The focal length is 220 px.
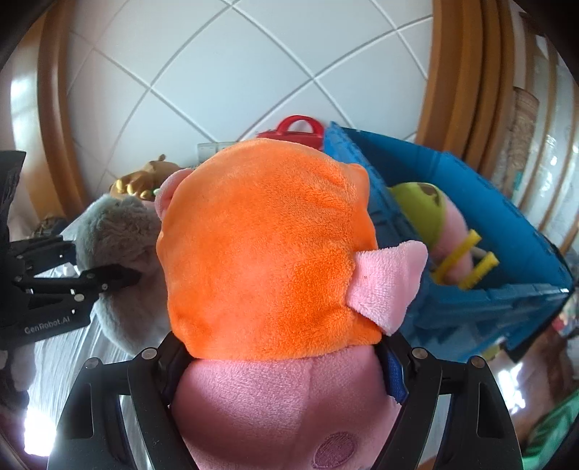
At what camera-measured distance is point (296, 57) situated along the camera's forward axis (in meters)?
0.55

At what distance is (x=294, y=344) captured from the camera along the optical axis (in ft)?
0.21

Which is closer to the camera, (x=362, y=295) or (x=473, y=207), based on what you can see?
(x=362, y=295)

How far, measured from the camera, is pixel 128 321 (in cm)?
14.1

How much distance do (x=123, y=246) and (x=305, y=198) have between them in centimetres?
12.7

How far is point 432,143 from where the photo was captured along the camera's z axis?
657 mm

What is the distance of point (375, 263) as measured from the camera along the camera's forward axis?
0.07 metres

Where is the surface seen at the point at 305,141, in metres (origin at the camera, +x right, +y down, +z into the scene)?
(0.067, -0.330, 0.644)

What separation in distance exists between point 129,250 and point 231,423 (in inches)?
5.01

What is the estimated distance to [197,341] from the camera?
72 mm

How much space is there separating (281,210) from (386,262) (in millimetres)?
39

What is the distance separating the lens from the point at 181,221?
0.08 metres

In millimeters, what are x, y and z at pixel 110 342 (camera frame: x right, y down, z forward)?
(-366, 202, 331)

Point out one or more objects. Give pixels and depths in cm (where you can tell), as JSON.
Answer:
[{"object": "blue crate", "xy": [506, 217]}, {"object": "orange hood", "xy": [267, 246], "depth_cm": 7.0}]

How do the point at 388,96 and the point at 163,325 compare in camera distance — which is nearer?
the point at 163,325

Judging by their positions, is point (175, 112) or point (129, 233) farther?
point (175, 112)

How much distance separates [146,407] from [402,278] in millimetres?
92

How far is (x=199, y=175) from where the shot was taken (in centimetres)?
8.4
